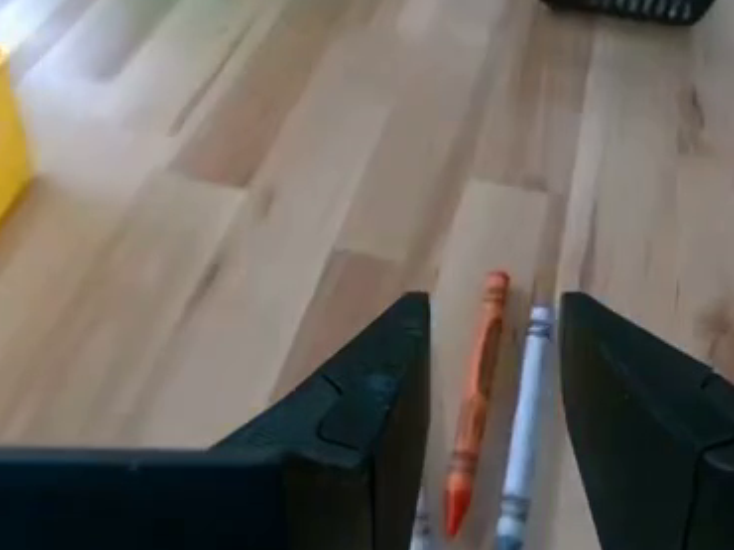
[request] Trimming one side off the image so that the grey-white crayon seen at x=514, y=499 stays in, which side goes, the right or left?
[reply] Left.
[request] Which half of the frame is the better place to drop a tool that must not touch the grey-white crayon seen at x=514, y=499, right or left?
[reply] Left.
